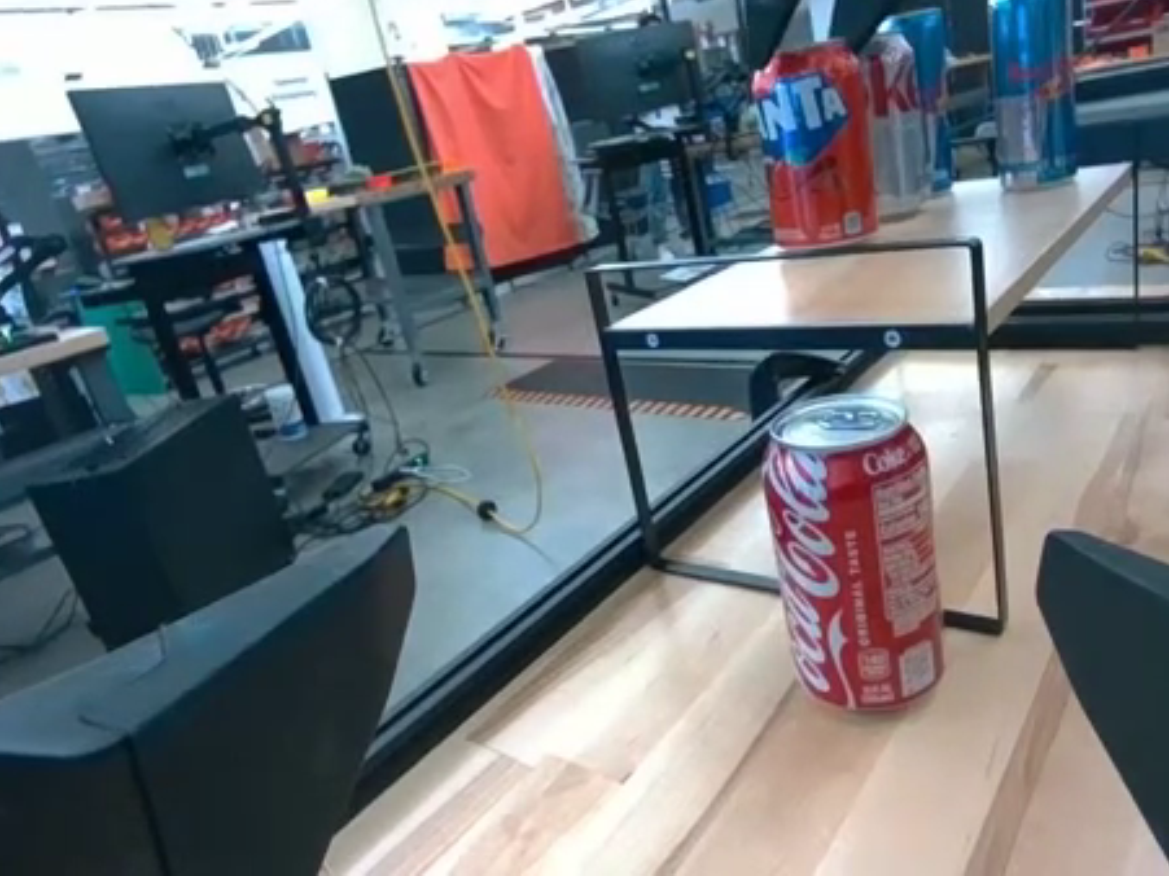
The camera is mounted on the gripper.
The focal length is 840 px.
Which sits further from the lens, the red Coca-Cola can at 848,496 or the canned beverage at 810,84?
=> the canned beverage
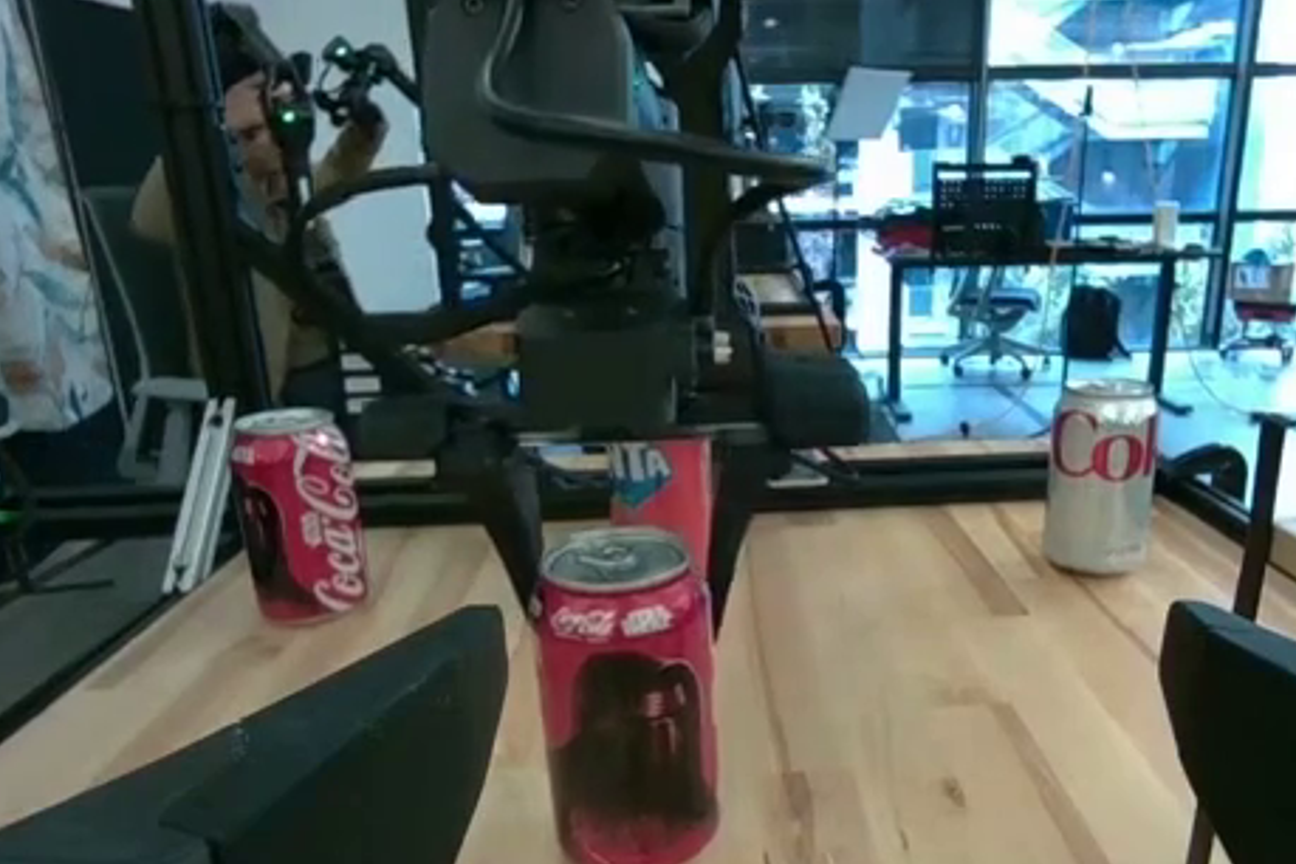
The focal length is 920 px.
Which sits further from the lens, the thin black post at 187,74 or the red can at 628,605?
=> the thin black post
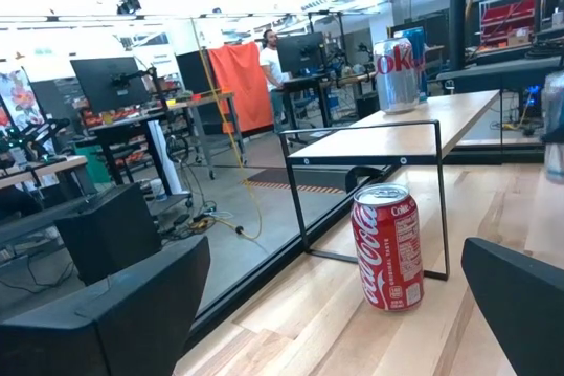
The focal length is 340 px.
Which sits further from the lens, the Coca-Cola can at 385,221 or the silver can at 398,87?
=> the silver can
